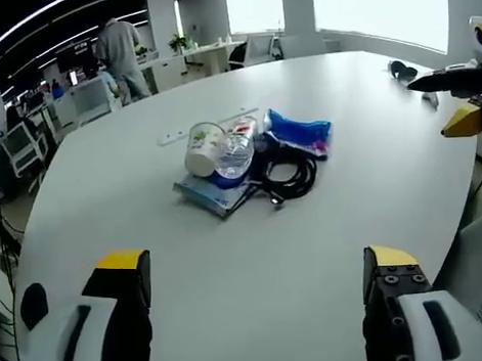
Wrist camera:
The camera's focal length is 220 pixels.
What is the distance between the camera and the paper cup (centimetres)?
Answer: From the viewpoint of this photo, the paper cup is 36.6 cm away.
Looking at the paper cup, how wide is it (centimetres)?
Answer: The true width of the paper cup is 5.7 cm.
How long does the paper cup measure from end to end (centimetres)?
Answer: End to end, the paper cup spans about 9.7 cm.
